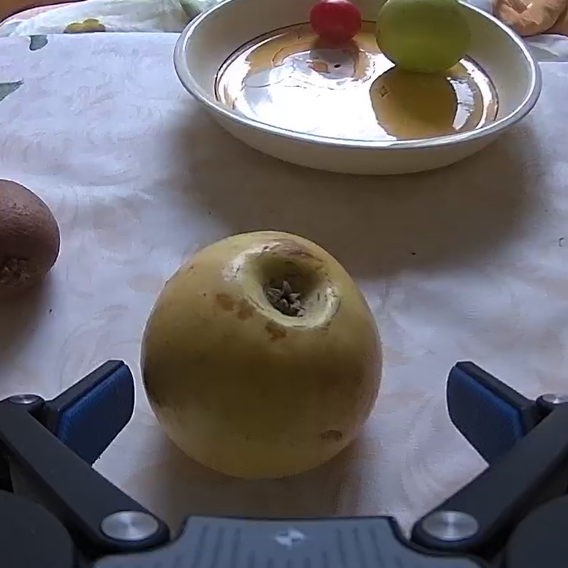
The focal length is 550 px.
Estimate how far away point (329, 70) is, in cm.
30.6
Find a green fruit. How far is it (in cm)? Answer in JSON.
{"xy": [423, 28], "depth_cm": 27.3}
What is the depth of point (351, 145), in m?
0.211
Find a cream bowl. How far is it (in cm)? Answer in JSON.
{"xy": [518, 97], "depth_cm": 25.5}
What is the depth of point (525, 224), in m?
0.227
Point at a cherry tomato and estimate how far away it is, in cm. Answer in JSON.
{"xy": [335, 18], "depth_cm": 31.7}
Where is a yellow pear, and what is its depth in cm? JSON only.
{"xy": [262, 353], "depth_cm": 11.3}
